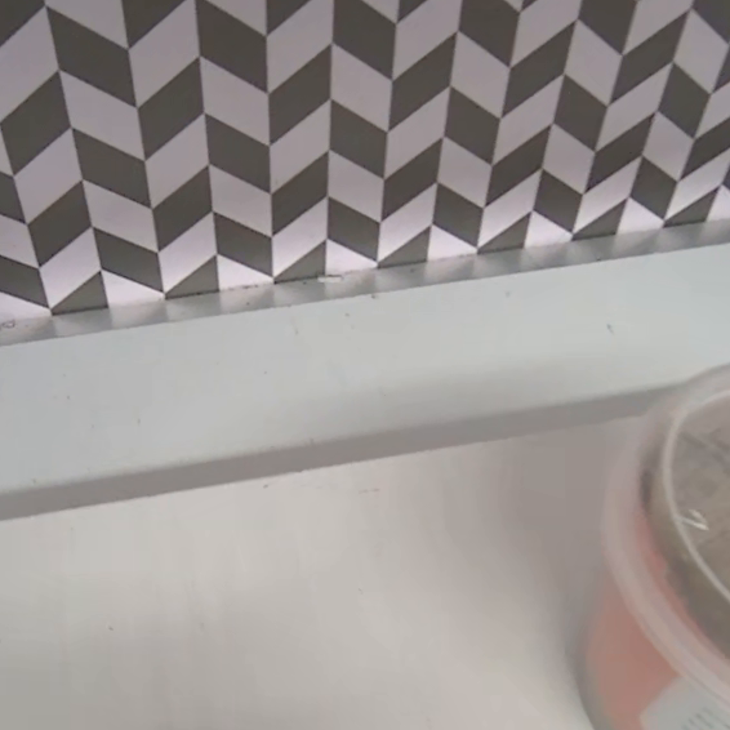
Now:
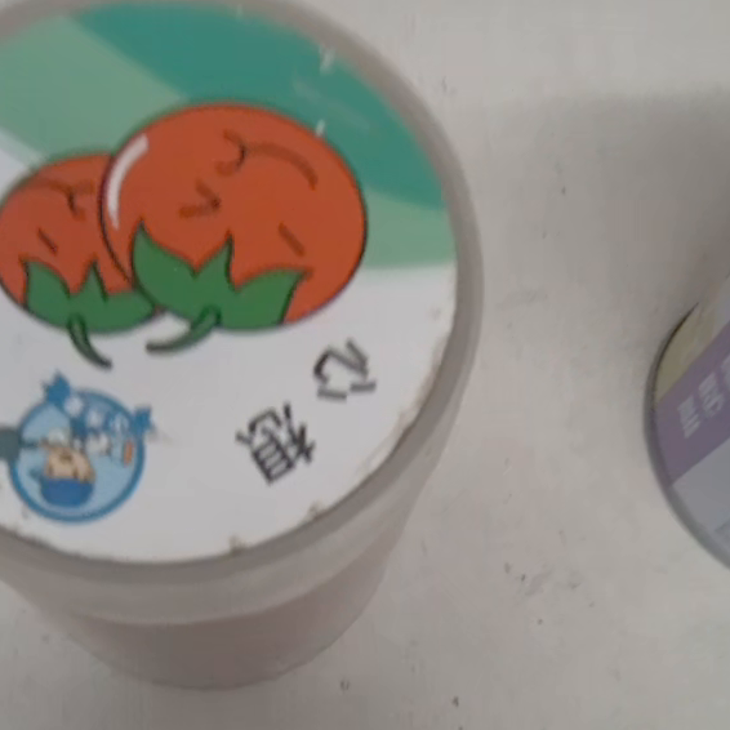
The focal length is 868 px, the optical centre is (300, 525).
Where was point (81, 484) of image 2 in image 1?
moved
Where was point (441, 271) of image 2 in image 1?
moved
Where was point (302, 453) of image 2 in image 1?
moved
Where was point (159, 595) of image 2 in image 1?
moved
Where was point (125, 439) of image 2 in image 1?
moved
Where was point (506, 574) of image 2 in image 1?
out of view
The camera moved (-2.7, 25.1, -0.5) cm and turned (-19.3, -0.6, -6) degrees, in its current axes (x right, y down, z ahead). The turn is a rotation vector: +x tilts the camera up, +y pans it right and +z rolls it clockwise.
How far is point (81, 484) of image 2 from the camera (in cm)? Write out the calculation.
Same point in image 1: it moved, so can't triangulate
Estimated depth ≈ 10.1 cm
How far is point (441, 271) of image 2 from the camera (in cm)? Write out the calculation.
Same point in image 1: it moved, so can't triangulate
Estimated depth ≈ 11.2 cm
